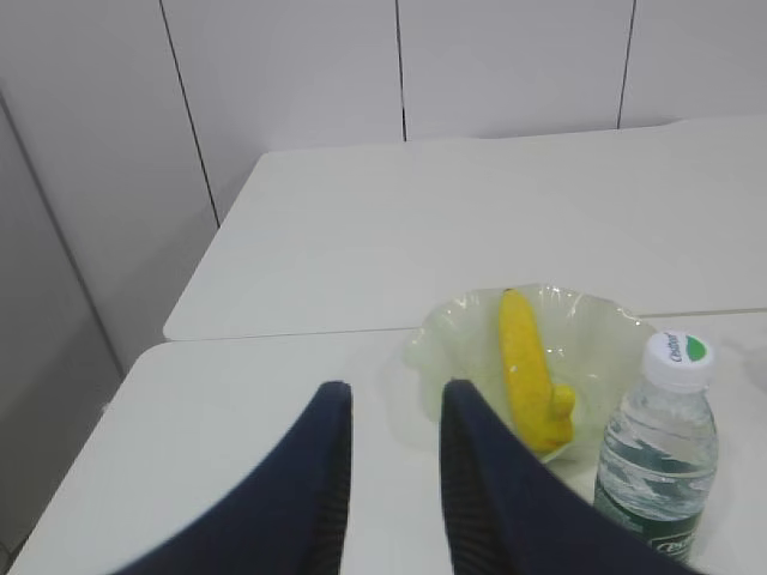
- left shift needed to align gripper with the plate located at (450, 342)?
- No.
- What's the forward offset of the plate from the fingertips along the tool axis? Reply in plain English.
- In the gripper's forward direction, the gap from the tips to the plate measures 39.0 centimeters.
